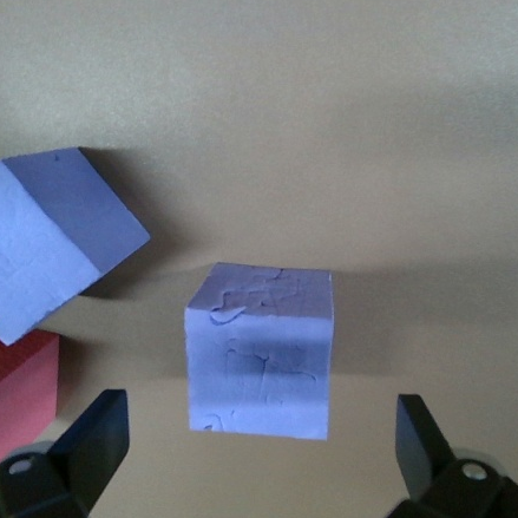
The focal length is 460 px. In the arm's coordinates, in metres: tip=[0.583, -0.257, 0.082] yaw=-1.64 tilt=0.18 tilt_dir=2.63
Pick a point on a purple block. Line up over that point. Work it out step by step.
Purple block: pixel (259, 349)
Spot straight below the gripper: (272, 373)
Gap right in the picture ≈ -0.006 m
Gap up in the picture ≈ 0.011 m
Picture right, in the arm's axes = (cos(yaw), sin(yaw)) = (cos(-1.64), sin(-1.64)) = (-0.069, -0.998)
Picture up, in the arm's axes = (-sin(yaw), cos(yaw)) = (0.998, -0.069)
Move = gap right · picture right + gap up · picture up = -0.006 · (-0.069, -0.998) + 0.011 · (0.998, -0.069) = (0.011, 0.005) m
Goal = tip + move = (0.583, -0.257) + (0.011, 0.005) = (0.594, -0.252) m
Length of the move = √(0.011² + 0.005²) = 0.012 m
Lined up already (within 0.02 m)? 0.012 < 0.02, so yes
